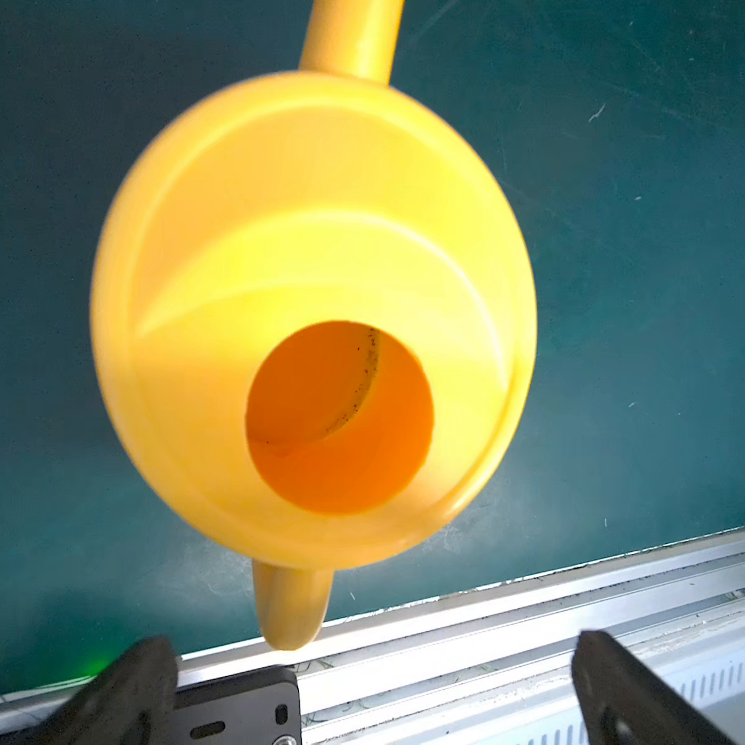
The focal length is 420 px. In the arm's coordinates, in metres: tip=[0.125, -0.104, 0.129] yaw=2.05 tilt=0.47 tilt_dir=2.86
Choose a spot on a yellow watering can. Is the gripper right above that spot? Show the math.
Yellow watering can: pixel (302, 256)
Spot straight below the gripper: (295, 470)
Offset right in the image ≈ -0.018 m
Offset up in the image ≈ 0.075 m
Image right, in the arm's axes = (cos(yaw), sin(yaw)) = (cos(2.05), sin(2.05)) = (-0.461, 0.887)
Image up, in the arm's axes = (-sin(yaw), cos(yaw)) = (-0.887, -0.461)
Move = offset right · image right + offset up · image up = -0.018 · (-0.461, 0.887) + 0.075 · (-0.887, -0.461) = (-0.058, -0.051) m
Target = tip + move = (0.125, -0.104) + (-0.058, -0.051) = (0.067, -0.155) m
Distance to move = √((-0.058)² + (-0.051)²) = 0.077 m
Lined up (within 0.02 m)? 0.077 ≥ 0.02, so no
